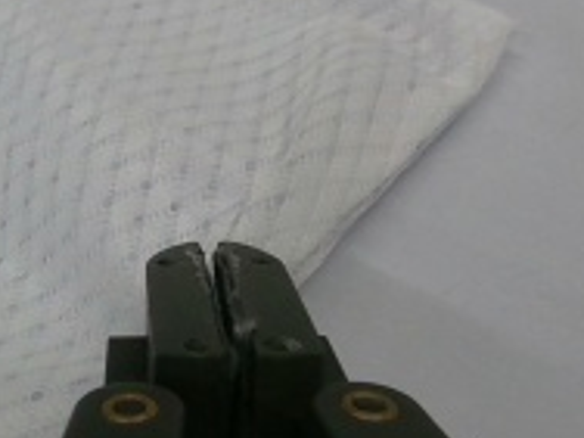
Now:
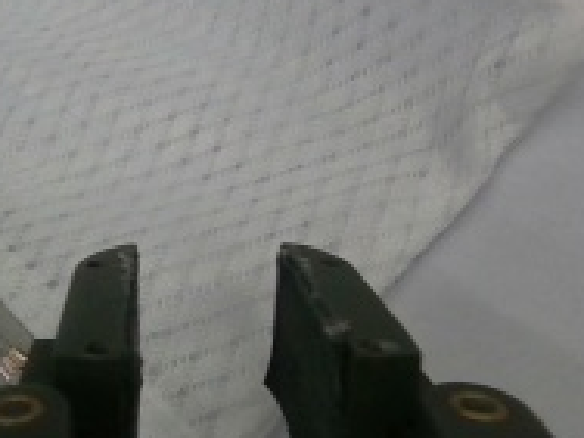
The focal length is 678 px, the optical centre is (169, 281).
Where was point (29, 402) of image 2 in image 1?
on the gripper
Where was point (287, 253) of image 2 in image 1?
on the gripper
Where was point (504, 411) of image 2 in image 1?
on the gripper
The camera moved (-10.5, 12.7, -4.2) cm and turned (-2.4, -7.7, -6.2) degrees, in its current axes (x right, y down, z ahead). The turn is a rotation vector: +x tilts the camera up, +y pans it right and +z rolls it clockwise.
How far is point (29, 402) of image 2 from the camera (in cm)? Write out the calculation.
Same point in image 1: it moves with the camera, so can't triangulate
Depth ≈ 7.3 cm
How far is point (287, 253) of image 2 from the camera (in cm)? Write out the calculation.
Same point in image 1: it moves with the camera, so can't triangulate
Depth ≈ 9.9 cm
